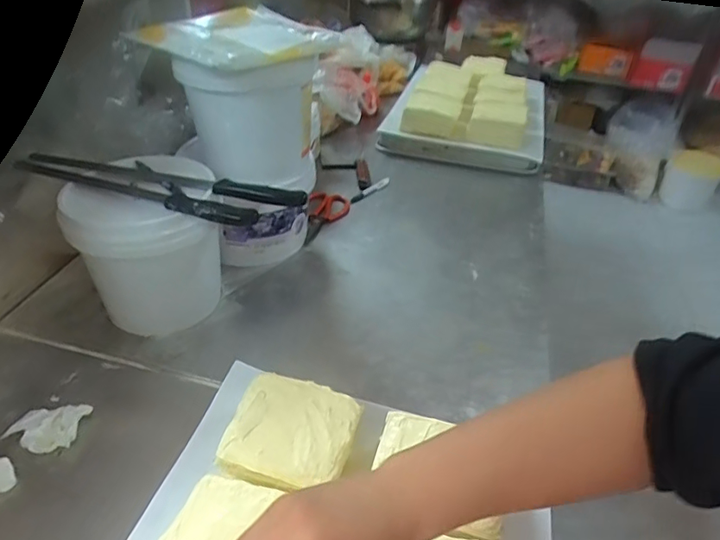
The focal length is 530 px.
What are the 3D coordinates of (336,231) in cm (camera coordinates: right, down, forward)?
(-4.3, -6.9, 95.5)

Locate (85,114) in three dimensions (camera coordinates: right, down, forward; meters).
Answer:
(-0.400, -0.227, 0.771)

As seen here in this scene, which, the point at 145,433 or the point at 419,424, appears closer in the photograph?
the point at 419,424

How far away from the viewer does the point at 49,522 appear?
0.545 metres

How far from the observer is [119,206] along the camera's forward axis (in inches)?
25.85

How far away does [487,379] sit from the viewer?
72.5 cm

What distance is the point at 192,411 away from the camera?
65.5 centimetres

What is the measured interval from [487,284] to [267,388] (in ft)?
1.461

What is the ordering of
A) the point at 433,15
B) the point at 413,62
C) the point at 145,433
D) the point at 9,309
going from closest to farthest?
1. the point at 145,433
2. the point at 9,309
3. the point at 413,62
4. the point at 433,15

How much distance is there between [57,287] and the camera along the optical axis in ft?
2.523

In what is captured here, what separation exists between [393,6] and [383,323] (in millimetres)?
908

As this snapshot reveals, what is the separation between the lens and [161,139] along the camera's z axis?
815 mm

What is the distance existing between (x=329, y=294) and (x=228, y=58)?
37.1cm

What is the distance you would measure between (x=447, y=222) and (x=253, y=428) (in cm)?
61.0

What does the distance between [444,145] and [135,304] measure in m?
0.733

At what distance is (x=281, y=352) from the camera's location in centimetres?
74.1

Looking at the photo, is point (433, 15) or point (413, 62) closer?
point (413, 62)

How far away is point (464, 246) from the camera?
37.18 inches

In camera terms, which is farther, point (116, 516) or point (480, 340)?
point (480, 340)

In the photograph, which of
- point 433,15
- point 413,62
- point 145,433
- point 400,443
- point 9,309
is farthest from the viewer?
point 433,15

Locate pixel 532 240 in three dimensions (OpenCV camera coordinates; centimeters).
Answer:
(31.4, -5.4, 96.2)

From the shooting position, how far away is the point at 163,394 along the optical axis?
0.673 m
